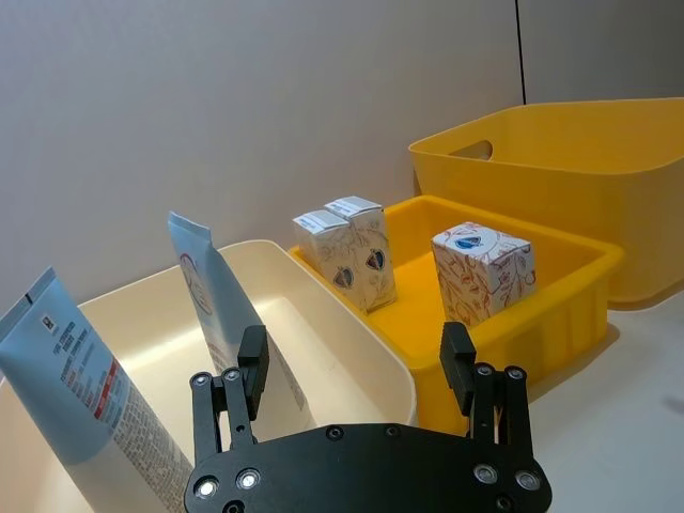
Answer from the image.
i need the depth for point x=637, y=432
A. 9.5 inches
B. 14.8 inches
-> A. 9.5 inches
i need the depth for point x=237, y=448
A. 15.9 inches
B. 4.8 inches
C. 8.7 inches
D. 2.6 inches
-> B. 4.8 inches
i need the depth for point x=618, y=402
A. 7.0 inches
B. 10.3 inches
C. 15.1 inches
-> B. 10.3 inches
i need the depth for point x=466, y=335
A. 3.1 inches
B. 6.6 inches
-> B. 6.6 inches
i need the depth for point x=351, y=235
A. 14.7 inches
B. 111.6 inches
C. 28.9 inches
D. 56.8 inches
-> A. 14.7 inches
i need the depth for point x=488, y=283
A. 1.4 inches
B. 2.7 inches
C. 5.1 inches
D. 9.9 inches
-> D. 9.9 inches
